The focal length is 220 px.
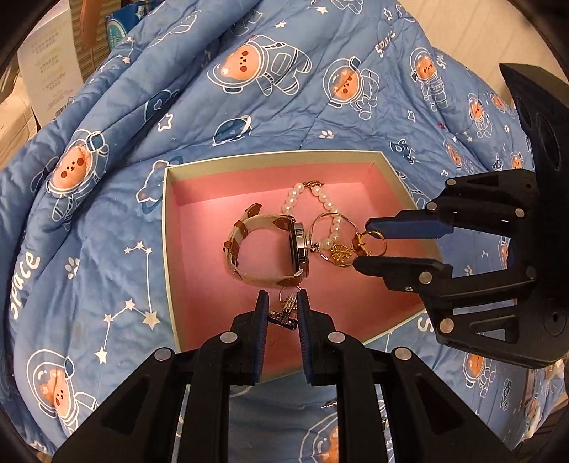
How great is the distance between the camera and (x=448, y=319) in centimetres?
7.1

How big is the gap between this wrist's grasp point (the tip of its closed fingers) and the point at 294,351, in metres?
0.048

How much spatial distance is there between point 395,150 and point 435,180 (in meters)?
0.081

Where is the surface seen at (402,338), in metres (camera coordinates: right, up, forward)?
(0.106, -0.088, 0.159)

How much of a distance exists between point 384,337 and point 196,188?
20.2 cm

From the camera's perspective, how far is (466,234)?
235mm

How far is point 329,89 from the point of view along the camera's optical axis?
232 millimetres

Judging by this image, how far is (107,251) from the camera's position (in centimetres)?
13.9

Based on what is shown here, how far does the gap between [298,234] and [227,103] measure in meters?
0.168

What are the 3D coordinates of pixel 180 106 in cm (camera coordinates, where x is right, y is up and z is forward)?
(-10.8, 14.0, 17.9)

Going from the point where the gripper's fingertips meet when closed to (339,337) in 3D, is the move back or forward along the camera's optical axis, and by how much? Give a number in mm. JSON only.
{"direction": "back", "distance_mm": 53}

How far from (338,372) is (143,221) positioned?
0.595ft

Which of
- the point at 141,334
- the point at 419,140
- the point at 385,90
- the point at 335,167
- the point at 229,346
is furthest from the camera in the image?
the point at 419,140

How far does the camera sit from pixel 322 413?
4.79 inches

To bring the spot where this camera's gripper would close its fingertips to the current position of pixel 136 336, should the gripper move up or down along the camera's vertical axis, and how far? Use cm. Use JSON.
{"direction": "down", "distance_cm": 3.4}

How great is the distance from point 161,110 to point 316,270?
0.738ft

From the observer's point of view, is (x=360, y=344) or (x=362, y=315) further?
(x=362, y=315)

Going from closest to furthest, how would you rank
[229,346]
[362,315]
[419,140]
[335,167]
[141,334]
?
[229,346] → [141,334] → [362,315] → [335,167] → [419,140]

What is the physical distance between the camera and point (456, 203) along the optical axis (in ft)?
0.333

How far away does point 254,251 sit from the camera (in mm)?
174

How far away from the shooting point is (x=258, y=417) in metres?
0.114

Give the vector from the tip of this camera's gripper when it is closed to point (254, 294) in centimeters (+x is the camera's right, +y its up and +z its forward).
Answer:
(-2.2, -0.6, 2.7)

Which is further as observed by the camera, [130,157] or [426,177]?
[426,177]

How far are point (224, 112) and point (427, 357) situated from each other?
32.6 cm

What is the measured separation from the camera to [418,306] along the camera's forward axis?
5.75 inches

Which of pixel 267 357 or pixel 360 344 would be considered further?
pixel 267 357

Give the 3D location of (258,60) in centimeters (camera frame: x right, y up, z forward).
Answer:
(-2.6, 18.8, 17.1)
